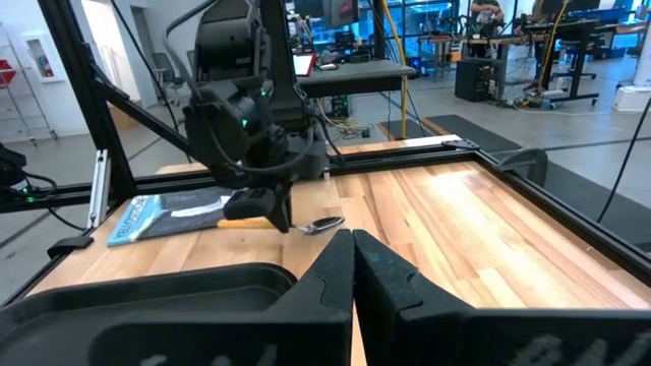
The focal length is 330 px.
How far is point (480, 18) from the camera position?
4325mm

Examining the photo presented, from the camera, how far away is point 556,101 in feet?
12.93

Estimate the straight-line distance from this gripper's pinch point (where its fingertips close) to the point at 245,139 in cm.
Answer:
24.3

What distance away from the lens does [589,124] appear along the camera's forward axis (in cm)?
334.3

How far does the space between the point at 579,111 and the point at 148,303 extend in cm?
476.5

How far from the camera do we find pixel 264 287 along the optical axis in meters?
0.39

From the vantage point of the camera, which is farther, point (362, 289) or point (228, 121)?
point (228, 121)

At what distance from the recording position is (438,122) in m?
3.85

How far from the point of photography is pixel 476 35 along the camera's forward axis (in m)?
4.39

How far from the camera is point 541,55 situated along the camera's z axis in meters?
3.95

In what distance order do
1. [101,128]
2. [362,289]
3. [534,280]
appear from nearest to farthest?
[362,289]
[534,280]
[101,128]

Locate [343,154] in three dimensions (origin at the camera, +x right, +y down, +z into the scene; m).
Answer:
(0.047, -0.070, 0.746)

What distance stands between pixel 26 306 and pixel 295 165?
1.138 feet

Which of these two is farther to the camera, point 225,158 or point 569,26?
point 569,26

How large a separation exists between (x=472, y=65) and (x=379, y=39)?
3657 mm

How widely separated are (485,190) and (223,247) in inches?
17.31

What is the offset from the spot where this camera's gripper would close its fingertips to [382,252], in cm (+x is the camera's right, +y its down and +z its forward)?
(0.5, -0.1, -2.3)

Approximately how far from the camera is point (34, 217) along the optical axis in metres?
2.51

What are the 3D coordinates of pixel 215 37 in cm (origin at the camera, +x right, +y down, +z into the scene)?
(-11.6, -16.1, 35.5)

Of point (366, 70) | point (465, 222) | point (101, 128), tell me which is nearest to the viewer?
point (465, 222)

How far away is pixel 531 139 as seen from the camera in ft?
10.03

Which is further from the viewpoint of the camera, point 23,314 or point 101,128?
point 101,128

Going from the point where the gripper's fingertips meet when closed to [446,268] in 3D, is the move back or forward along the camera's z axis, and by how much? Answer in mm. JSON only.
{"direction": "forward", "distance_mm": 285}

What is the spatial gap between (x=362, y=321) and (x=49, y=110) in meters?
5.95

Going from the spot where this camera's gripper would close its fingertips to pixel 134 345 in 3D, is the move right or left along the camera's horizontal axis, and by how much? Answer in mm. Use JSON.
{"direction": "left", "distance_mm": 31}

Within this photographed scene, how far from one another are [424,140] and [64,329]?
73.4 cm

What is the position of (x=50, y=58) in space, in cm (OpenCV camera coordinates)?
(-359.5, -167.5, 430.7)
